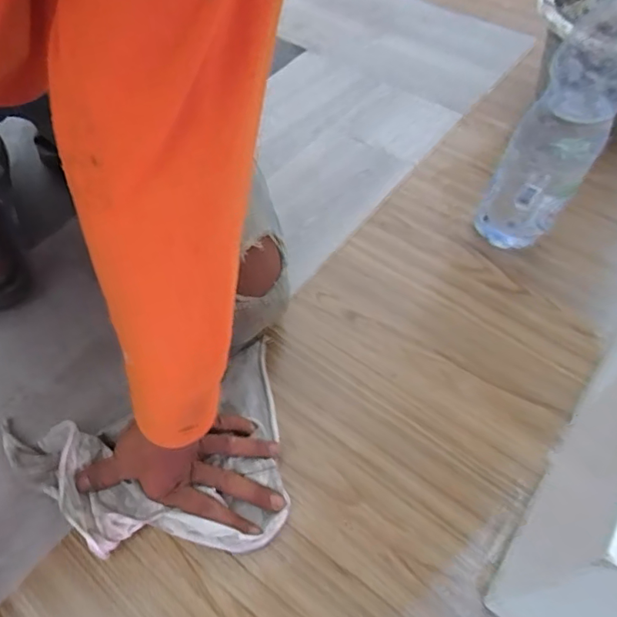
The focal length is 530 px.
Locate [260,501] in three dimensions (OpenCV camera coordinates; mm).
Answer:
(-47, 177, 490)

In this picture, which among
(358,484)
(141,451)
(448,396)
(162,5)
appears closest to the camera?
(162,5)

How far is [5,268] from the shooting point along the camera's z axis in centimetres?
57.8

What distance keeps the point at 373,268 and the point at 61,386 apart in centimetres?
39.6

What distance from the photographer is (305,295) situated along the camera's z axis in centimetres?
65.5

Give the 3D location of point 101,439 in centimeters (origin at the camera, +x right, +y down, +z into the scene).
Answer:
(-20.2, 12.7, 49.3)

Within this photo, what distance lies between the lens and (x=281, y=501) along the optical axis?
49.4cm

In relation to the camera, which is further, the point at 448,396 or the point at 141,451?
the point at 448,396

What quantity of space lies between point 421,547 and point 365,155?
0.563m

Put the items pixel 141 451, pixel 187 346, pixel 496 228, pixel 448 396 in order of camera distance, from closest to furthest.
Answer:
pixel 187 346, pixel 141 451, pixel 448 396, pixel 496 228

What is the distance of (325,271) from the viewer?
0.689 m

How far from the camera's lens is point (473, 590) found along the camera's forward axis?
48.4cm

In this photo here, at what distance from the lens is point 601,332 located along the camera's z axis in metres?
0.671

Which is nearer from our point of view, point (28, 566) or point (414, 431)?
point (28, 566)

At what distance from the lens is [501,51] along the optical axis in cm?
112.1

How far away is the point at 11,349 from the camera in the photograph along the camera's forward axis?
55.0cm

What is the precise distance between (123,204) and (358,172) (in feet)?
1.990

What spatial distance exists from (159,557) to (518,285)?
20.37 inches

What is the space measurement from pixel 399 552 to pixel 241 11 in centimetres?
44.9

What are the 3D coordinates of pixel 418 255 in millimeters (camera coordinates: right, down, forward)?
(134, -68, 709)

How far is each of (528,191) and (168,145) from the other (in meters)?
0.519

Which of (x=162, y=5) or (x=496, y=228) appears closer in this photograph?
(x=162, y=5)

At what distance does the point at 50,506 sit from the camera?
464mm
